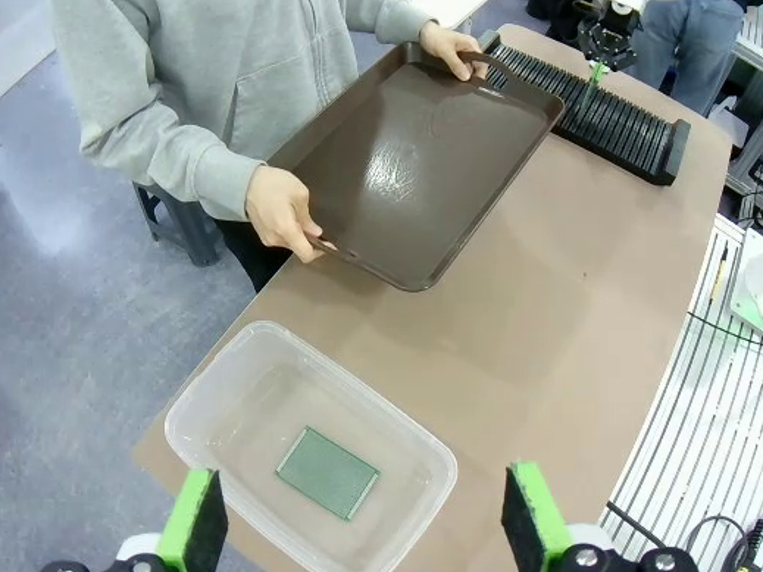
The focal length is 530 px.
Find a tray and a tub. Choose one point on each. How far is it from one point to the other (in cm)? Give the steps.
Tray: pixel (415, 159), depth ≈ 69.5 cm
Tub: pixel (240, 409), depth ≈ 72.1 cm
Gap in the image plane ≈ 41.9 cm
Depth gap = 72.1 - 69.5 = 2.6 cm
Total distance = √(gap in the image plane² + depth gap²) = √(41.9² + 2.6²) = 42.0 cm
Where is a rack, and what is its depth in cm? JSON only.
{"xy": [599, 94], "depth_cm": 95.4}
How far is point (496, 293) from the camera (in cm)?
79.1
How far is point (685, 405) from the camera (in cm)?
83.5
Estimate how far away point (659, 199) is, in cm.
86.2
